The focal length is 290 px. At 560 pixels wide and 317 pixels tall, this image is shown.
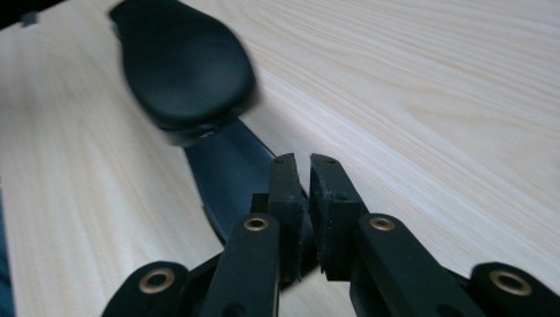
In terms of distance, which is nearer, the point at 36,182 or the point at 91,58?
the point at 36,182

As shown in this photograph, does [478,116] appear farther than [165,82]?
Yes

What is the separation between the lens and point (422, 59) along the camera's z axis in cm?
20.8

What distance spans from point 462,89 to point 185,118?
6.66 inches

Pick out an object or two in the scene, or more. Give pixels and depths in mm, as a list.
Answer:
- stapler (181, 59): 129 mm

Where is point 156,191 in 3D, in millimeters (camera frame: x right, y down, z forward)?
(-77, 20, 180)

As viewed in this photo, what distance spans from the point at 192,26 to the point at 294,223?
11.1cm

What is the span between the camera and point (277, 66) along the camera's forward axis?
0.767 ft

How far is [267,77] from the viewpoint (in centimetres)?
22.8

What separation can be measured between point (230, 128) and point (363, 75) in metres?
0.104

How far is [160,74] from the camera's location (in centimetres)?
12.7

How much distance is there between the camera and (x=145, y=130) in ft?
0.713

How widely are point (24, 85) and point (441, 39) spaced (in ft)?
1.281

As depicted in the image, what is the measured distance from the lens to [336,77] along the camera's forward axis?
21.3cm

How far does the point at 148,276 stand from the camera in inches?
2.16

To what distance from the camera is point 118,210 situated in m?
0.177

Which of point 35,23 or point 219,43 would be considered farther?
point 35,23

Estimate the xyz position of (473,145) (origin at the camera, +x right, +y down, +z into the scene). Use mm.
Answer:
(105, -7, 159)
